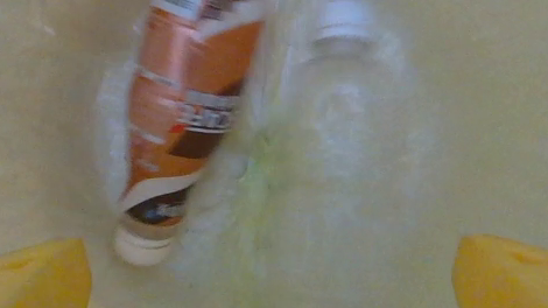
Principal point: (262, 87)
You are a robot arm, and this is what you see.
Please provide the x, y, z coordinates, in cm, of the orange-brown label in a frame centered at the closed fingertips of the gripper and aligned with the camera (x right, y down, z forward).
-2.9, -6.5, 12.1
